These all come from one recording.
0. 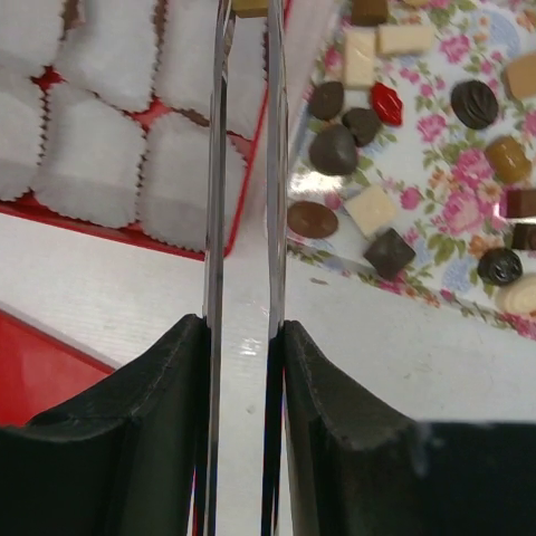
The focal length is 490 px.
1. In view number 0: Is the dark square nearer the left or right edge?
right
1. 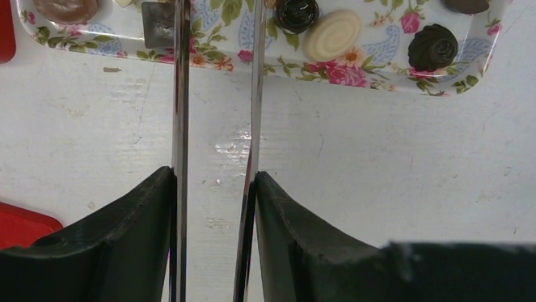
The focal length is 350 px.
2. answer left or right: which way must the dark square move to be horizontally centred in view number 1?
right
